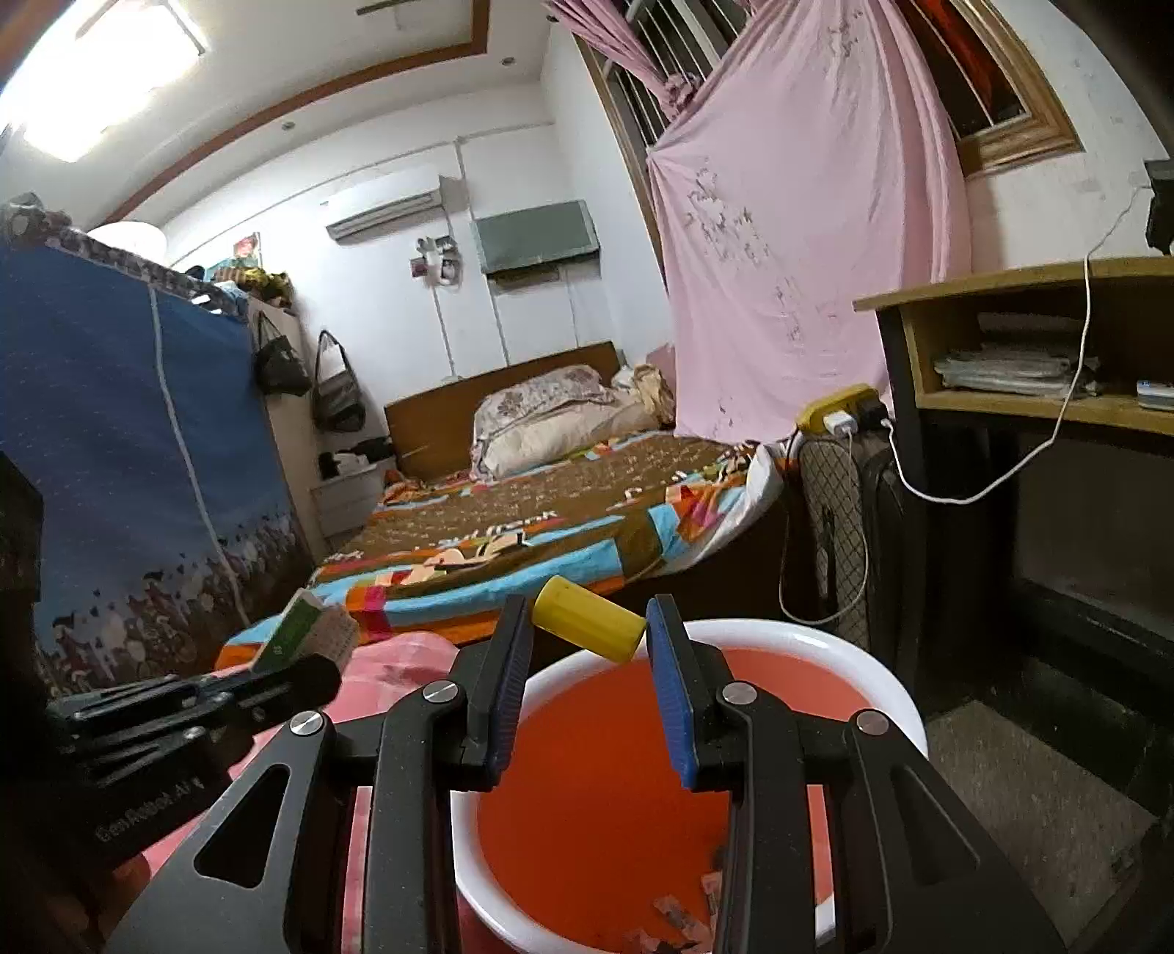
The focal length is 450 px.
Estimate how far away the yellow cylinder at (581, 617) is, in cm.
11.1
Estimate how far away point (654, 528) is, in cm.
72.5
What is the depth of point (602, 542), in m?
0.725
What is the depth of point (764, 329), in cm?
123.3
